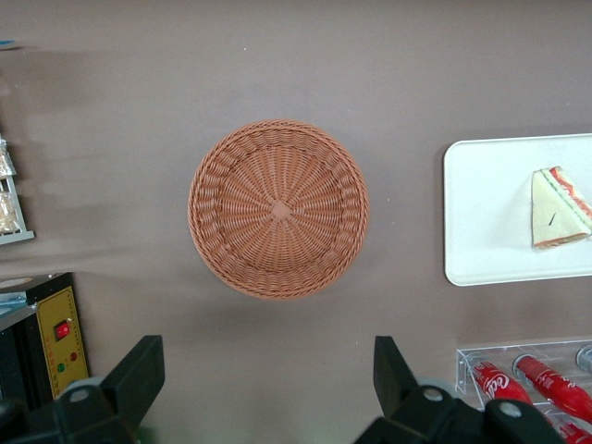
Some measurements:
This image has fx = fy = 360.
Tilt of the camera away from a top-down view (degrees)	7°
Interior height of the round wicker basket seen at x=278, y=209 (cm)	4.7 cm
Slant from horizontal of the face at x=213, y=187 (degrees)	49°
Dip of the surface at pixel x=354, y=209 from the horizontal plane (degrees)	56°
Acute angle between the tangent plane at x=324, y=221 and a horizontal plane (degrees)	3°
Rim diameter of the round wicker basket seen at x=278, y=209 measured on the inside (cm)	27.3 cm
